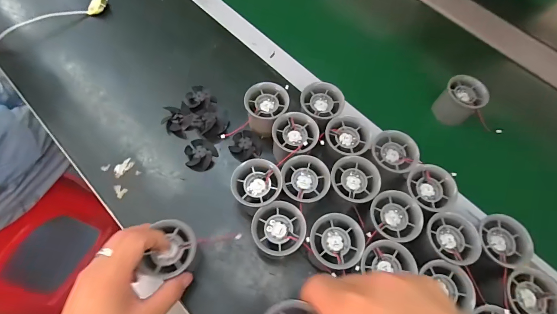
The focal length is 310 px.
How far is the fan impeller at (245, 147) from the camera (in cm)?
41.7
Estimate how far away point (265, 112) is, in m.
0.385
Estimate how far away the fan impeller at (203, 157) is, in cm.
40.7
